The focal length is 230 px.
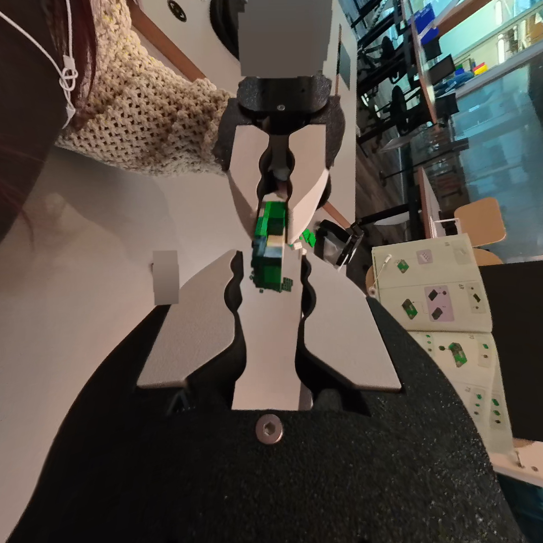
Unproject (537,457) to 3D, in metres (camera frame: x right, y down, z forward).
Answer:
(2.734, 1.909, 2.342)

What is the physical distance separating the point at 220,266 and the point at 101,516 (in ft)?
0.278

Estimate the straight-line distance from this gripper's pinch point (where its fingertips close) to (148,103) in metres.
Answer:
0.241

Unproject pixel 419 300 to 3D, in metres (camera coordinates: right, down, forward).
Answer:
(0.290, 0.057, 0.446)

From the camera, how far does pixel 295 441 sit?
0.047 metres

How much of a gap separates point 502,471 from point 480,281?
11.800 ft

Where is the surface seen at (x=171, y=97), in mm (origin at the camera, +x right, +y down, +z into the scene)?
(-109, -189, 249)

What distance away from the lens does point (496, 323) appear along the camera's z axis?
39.8 cm

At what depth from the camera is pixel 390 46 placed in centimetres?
336.5

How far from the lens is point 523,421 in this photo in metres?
0.367

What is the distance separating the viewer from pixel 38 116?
17.3 centimetres

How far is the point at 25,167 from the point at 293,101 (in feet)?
0.691

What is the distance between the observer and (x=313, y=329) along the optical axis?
0.256ft

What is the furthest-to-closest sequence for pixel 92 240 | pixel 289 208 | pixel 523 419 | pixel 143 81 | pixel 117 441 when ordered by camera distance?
pixel 523 419 > pixel 92 240 > pixel 143 81 > pixel 289 208 > pixel 117 441

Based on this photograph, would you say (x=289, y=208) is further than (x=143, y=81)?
No

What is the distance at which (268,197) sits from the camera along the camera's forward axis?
0.474m

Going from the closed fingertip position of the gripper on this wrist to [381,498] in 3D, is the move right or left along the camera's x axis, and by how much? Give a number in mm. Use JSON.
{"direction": "right", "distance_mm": 19}

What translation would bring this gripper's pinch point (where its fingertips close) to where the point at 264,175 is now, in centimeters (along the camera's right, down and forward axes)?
(-0.5, -6.2, 2.7)

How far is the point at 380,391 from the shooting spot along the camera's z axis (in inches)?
2.40

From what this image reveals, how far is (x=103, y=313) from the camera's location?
0.953 feet

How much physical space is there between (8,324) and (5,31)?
0.247m

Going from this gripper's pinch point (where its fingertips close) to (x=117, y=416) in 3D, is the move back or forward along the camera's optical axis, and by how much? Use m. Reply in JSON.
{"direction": "back", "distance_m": 0.089}

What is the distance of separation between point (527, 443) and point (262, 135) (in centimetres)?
59.6

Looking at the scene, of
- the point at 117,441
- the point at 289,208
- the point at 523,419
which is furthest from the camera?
the point at 523,419

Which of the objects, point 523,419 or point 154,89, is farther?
point 523,419

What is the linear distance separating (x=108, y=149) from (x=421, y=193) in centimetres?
208.7
